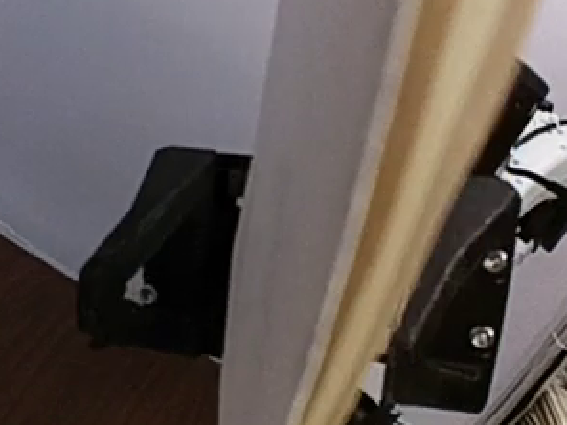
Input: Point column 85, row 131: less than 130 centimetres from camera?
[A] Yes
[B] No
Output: [A]
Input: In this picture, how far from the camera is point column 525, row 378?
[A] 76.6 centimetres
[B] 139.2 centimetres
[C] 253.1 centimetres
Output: [A]
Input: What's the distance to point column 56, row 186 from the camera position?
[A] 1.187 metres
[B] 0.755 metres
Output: [B]
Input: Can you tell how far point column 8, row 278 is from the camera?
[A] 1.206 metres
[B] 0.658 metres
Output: [B]
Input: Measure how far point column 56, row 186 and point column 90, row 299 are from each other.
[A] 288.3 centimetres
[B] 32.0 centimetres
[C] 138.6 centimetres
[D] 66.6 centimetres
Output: [D]
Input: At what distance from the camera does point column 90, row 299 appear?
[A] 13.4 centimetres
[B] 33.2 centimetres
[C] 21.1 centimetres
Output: [A]
